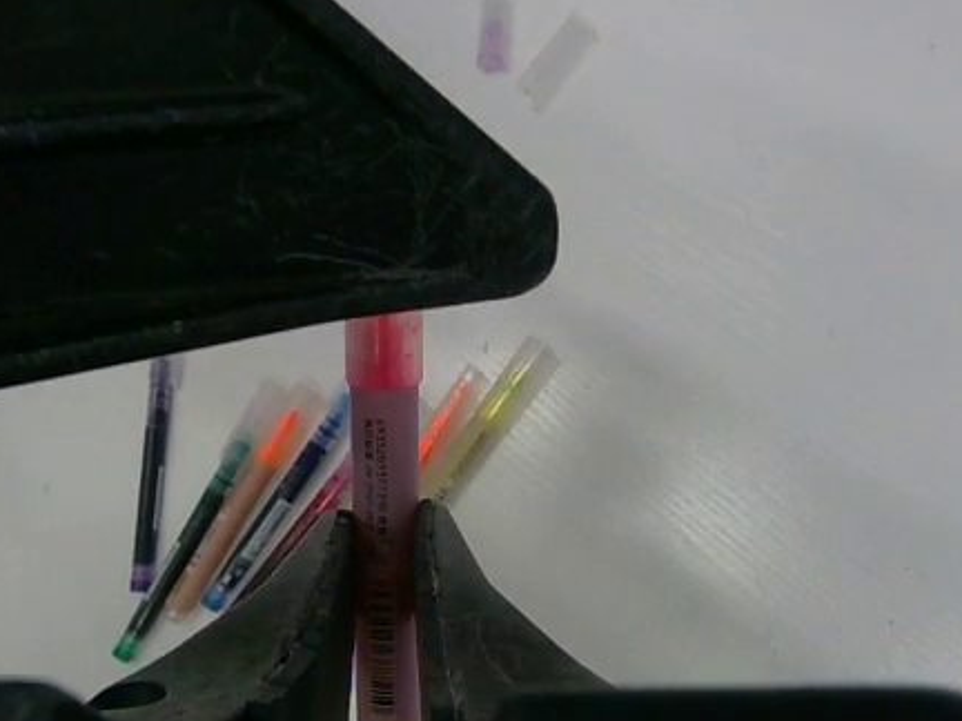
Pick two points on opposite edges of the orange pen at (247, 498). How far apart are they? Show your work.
Physical size ≈ 11.6 cm
Opposite edges: (174, 617), (315, 390)
Size in the image = √((315 − 174)² + (617 − 390)²) = 267 px
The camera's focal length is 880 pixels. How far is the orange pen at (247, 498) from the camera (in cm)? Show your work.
Depth = focal length × physical size / size in the image = 880 × 11.6 / 267 = 38.2 cm
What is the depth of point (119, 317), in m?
0.098
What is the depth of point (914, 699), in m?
0.035
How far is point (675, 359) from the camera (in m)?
0.334
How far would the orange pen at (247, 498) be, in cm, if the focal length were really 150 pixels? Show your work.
Depth = focal length × physical size / size in the image = 150 × 11.6 / 267 = 6.5 cm
